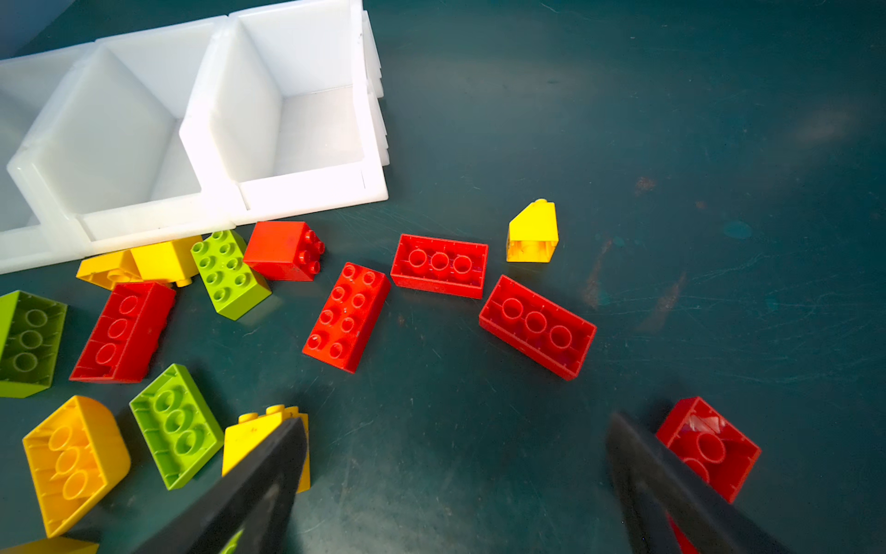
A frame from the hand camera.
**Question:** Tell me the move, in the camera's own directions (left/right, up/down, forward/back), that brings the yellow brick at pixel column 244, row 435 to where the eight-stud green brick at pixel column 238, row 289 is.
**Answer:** 4.0 centimeters to the left, 7.0 centimeters up and 5.4 centimeters forward

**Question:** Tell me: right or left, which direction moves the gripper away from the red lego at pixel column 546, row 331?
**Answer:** Left

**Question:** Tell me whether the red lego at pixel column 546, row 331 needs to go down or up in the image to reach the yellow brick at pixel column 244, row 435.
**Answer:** Down

